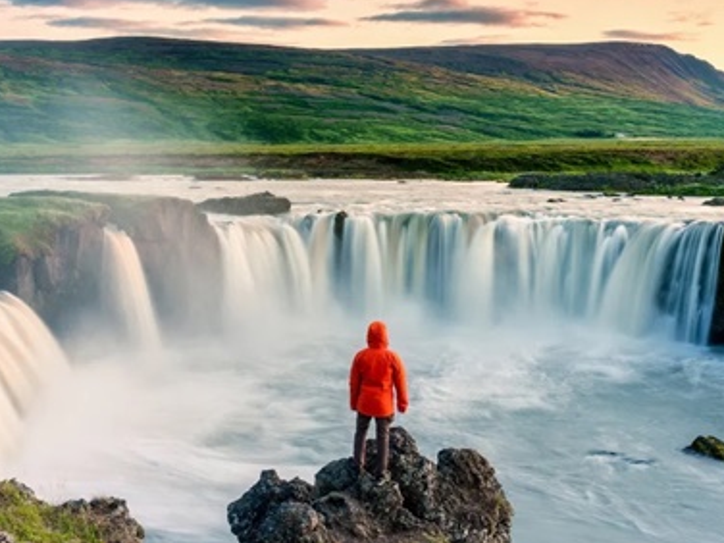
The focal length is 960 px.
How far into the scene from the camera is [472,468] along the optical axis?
601 inches

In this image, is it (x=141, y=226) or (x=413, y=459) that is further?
(x=141, y=226)

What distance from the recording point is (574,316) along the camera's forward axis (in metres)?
43.4

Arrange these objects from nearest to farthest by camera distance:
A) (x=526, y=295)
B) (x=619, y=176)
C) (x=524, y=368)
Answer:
(x=524, y=368) < (x=526, y=295) < (x=619, y=176)

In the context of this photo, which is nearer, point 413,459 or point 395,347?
point 413,459

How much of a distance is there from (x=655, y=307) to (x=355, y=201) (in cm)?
2518

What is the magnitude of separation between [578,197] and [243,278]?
30.0 metres

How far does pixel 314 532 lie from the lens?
12604 mm

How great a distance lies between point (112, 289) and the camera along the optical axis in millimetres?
37211

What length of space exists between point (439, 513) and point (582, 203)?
48584mm

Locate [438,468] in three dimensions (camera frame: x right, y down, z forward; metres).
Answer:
(1.21, 3.15, 15.12)

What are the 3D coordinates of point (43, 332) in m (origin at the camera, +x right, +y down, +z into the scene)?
(-10.35, 2.00, 31.66)

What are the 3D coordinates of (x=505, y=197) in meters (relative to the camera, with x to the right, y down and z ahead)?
(9.73, -5.00, 64.87)

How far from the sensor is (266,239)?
45929 mm

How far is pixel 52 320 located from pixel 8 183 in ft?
155

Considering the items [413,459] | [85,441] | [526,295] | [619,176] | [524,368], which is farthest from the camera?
[619,176]

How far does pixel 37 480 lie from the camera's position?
22.7 meters

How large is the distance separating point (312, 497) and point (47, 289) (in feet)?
76.5

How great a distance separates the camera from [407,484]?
46.8 feet

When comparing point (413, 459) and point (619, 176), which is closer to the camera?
point (413, 459)

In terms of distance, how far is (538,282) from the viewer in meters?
44.9

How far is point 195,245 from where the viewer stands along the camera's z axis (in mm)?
41109

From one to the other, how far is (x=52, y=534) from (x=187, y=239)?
96.9 ft
